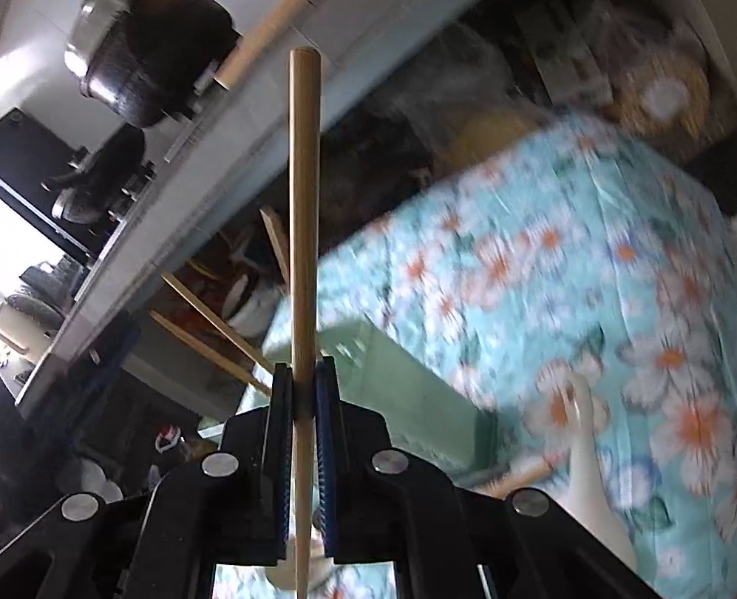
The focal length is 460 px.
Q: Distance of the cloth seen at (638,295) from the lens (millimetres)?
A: roughly 275mm
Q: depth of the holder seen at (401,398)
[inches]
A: roughly 10in
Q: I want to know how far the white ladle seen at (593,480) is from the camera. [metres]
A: roughly 0.23m
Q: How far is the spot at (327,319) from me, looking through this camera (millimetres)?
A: roughly 556mm
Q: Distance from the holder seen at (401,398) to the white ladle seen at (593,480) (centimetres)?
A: roughly 13cm
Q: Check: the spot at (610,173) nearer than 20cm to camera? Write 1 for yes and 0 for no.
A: 0
